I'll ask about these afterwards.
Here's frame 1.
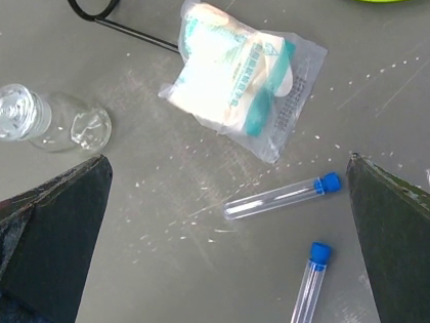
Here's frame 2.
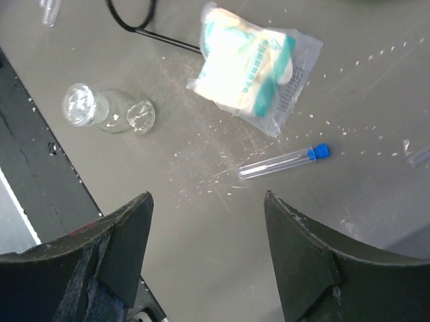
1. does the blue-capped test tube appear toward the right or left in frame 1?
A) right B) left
A
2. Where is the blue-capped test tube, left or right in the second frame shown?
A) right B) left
A
